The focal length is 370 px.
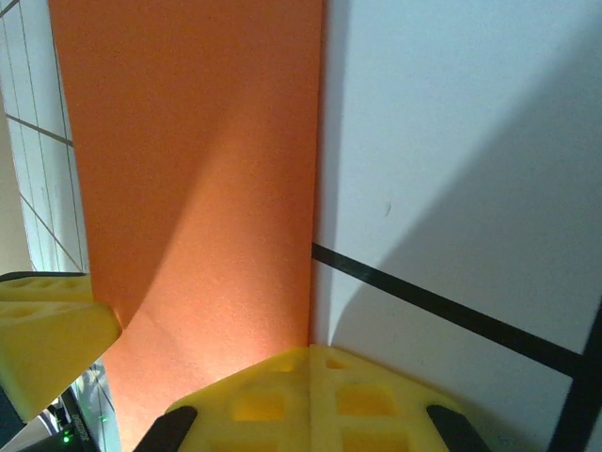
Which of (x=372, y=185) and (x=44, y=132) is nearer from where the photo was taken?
(x=372, y=185)

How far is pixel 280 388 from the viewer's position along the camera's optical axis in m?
0.070

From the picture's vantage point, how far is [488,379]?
6.3 centimetres

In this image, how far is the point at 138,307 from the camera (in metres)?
0.143

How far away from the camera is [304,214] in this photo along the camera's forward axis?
8.7cm

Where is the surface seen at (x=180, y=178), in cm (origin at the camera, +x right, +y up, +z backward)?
(-3.6, 1.5, -11.1)

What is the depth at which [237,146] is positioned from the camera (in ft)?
0.306

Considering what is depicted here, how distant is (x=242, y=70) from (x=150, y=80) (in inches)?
1.58

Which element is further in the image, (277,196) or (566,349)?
(277,196)

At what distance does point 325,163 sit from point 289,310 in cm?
3.9

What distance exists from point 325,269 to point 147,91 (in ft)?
0.257

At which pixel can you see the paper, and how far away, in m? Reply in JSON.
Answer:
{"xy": [189, 188], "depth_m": 0.109}

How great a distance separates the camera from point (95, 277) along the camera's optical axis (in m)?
0.153

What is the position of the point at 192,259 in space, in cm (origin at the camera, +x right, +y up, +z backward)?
(-3.4, -0.9, -11.6)

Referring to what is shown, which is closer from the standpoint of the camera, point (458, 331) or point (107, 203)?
point (458, 331)

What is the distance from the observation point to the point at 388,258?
7.4cm

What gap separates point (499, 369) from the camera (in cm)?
6.2

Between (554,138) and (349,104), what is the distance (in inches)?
1.47
